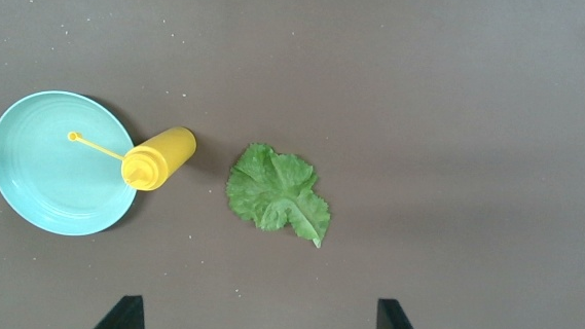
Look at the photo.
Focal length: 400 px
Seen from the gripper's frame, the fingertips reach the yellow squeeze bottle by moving 127 millimeters left, 32 millimeters up and 238 millimeters forward.
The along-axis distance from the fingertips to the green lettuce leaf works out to 384 millimeters.
